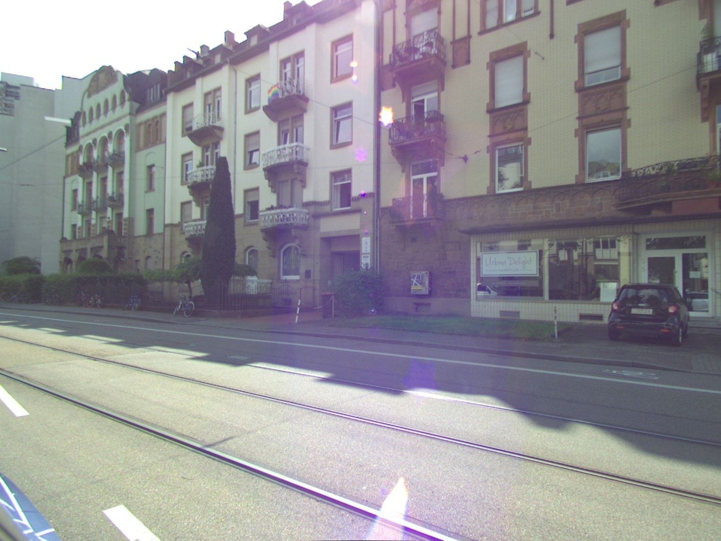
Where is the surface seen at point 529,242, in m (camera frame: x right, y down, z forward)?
(6.89, -1.11, 18.27)

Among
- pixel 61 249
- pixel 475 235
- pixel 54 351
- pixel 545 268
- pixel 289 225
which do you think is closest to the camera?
pixel 54 351

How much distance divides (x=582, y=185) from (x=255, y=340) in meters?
12.7

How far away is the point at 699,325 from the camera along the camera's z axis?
13609mm

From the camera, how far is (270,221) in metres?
24.7

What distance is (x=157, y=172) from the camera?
35.3 m

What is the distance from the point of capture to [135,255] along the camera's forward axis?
122ft

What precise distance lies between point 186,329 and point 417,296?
9.86 metres

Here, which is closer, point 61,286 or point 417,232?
point 417,232

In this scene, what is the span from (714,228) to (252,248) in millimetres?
22782

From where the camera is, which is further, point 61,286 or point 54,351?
point 61,286

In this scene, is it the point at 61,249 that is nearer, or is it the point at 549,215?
the point at 549,215

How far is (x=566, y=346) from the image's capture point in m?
11.4

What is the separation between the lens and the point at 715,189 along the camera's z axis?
527 inches

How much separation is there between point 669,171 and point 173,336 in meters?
16.5

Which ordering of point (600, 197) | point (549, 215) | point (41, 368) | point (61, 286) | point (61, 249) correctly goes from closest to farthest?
point (41, 368) < point (600, 197) < point (549, 215) < point (61, 286) < point (61, 249)

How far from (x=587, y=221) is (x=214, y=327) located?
1440 cm

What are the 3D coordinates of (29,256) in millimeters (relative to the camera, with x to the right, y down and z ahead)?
(-40961, -1694, 55984)

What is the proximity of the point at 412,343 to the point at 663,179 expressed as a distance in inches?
406

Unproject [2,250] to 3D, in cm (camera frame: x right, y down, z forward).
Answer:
(-5158, -280, 6530)

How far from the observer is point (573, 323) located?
16.5m

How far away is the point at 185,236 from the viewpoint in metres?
30.4

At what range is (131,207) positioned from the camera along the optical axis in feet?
122
